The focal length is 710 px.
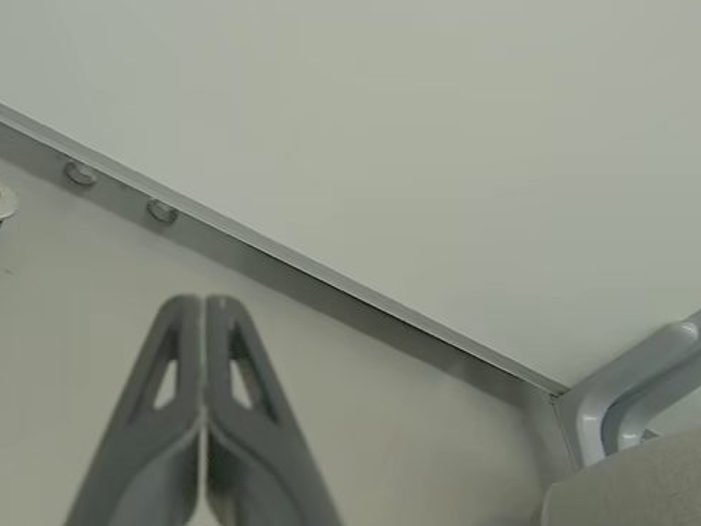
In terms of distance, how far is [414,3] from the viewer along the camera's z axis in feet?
2.015

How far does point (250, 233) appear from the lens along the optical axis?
0.764 m

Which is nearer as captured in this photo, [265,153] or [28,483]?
[28,483]

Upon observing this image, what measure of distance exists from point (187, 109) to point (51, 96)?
133 mm

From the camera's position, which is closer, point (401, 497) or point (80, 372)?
point (80, 372)

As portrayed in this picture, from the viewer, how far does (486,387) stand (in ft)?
3.263

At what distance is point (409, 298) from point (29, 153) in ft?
1.523

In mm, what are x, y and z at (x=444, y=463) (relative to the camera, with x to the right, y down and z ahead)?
(104, 228, 836)

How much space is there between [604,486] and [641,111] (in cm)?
33.4

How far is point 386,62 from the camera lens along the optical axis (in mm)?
647

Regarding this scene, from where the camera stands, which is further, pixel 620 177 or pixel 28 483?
pixel 620 177

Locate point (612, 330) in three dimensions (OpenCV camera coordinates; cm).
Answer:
(29.5, 7.8, 89.3)

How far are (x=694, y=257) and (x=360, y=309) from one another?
36.2 cm

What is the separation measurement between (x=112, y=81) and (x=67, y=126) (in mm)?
71

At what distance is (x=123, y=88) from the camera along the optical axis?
63.8 centimetres

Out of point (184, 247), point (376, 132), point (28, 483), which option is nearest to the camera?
point (28, 483)

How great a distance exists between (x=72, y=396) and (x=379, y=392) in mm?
384

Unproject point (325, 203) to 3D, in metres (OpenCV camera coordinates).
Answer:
(-0.026, -0.063, 0.744)

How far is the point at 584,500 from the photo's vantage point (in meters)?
0.665

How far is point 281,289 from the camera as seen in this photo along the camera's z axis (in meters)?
0.860

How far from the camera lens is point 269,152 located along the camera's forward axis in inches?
27.46

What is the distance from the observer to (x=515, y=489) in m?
0.886

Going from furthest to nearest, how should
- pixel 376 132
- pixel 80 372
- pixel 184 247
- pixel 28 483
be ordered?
1. pixel 184 247
2. pixel 376 132
3. pixel 80 372
4. pixel 28 483
